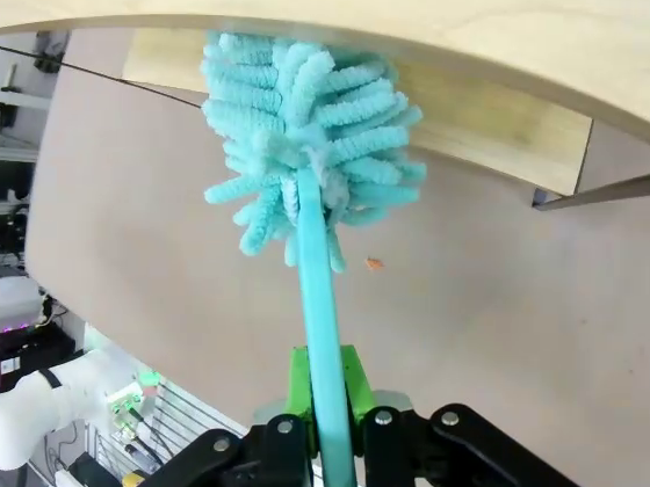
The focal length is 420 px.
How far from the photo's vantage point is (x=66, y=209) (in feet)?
2.082

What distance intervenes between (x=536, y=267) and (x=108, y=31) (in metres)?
0.722

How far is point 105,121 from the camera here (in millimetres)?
588

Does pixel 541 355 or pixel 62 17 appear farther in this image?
pixel 541 355

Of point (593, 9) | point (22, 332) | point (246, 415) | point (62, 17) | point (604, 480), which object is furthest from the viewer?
point (22, 332)

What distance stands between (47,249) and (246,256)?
0.458m

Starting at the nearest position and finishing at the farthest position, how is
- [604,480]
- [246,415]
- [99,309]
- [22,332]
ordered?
[604,480] < [246,415] < [99,309] < [22,332]

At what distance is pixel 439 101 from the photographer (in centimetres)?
25.1

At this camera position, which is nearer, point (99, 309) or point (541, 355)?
point (541, 355)

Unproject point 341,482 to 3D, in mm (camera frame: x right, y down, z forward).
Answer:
(5, 74, 116)

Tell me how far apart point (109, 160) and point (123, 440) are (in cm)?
63.3

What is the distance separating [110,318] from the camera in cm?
60.4

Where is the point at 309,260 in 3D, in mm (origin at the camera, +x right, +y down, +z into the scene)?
(-5, 6, 141)

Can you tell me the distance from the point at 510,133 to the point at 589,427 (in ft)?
1.125

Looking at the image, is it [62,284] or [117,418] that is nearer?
[62,284]

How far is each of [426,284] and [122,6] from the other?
1.230 ft

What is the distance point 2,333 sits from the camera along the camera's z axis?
5.688 feet

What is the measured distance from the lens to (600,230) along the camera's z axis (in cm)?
35.4

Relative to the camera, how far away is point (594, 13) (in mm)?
70

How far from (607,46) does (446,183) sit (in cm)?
34.7

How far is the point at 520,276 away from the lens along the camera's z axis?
0.388m

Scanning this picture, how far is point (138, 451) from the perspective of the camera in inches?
31.07

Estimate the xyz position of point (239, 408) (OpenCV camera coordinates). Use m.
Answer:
(-0.113, 0.220, 0.521)
